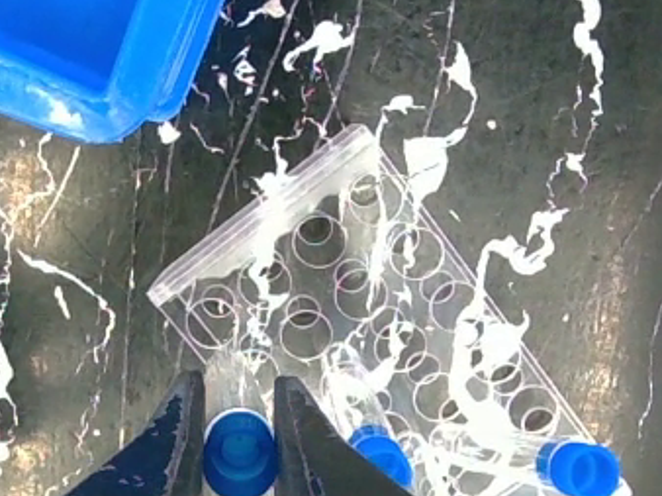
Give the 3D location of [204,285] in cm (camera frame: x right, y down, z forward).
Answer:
(-4.1, 1.2, 24.4)

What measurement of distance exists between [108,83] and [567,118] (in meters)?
0.148

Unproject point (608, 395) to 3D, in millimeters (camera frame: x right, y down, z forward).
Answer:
(90, 49, 258)

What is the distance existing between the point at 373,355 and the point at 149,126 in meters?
0.102

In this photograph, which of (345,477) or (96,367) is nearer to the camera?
(345,477)

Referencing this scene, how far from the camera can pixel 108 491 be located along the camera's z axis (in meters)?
0.086

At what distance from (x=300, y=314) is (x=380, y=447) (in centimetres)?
8.4

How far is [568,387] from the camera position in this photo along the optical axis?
257mm

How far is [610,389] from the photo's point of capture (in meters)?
0.258

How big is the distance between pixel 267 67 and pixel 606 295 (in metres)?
0.129

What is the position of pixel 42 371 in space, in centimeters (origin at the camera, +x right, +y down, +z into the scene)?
(-9.6, 4.1, 24.5)

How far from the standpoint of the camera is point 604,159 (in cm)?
24.6

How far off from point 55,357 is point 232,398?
60 mm

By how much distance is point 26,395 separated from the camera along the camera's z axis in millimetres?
246

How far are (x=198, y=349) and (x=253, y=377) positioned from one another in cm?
2.0

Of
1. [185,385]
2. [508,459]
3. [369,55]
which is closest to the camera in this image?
[185,385]

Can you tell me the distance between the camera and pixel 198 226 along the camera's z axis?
0.792ft

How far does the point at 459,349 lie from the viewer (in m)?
0.253

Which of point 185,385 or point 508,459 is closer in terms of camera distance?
point 185,385

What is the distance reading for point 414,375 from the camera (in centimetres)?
25.3

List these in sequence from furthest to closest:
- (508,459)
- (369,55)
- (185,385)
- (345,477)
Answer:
(508,459) > (369,55) > (185,385) > (345,477)

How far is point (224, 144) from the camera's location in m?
0.238

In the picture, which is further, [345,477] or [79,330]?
[79,330]
